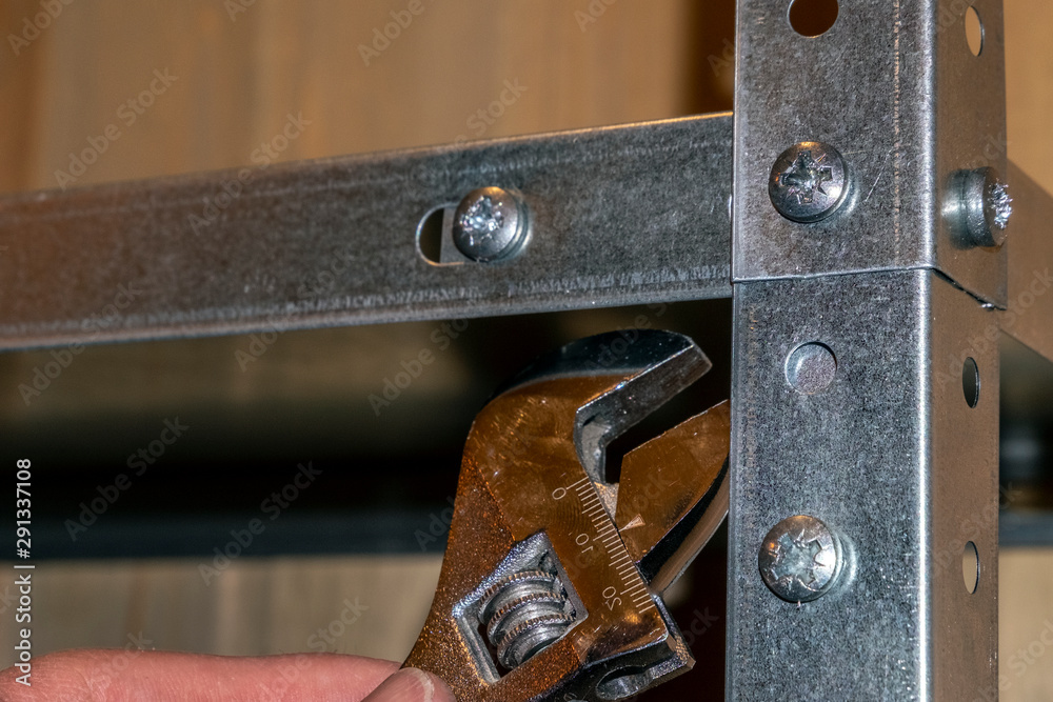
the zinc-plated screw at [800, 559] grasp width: 1.3 cm.
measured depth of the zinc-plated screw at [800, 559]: 26.7 cm.
